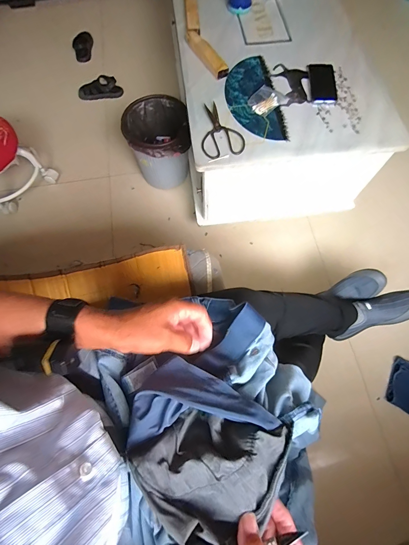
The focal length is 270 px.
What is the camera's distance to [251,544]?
0.926 feet

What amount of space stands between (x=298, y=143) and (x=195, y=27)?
570 millimetres

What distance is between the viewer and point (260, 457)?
315 mm

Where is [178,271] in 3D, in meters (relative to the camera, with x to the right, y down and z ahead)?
(-0.060, -0.003, 0.601)

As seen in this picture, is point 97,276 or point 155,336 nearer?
point 155,336

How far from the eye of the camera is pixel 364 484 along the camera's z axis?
0.928 m

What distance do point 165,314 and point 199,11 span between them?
1126mm

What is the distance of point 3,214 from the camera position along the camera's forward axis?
112.6 cm

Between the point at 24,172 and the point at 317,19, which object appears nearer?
the point at 317,19

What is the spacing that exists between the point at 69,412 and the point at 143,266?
0.338 m

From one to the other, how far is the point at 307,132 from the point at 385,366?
0.821 m

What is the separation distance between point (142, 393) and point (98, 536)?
148 mm

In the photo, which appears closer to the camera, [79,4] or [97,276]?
[97,276]

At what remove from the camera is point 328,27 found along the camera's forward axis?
0.937 metres

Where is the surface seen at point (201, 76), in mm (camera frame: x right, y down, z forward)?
(-8, -608, 822)

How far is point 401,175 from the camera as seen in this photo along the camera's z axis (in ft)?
4.199

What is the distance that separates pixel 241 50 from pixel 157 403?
108.2 cm

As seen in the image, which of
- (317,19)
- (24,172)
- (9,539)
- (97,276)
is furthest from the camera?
(24,172)

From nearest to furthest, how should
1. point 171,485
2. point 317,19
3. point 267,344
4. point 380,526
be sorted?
point 171,485, point 267,344, point 380,526, point 317,19

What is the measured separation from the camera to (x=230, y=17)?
943 mm

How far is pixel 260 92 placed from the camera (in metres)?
0.789

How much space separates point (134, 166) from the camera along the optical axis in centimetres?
115.5

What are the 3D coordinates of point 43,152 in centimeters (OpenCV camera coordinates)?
(-82.2, -61.4, 135.4)
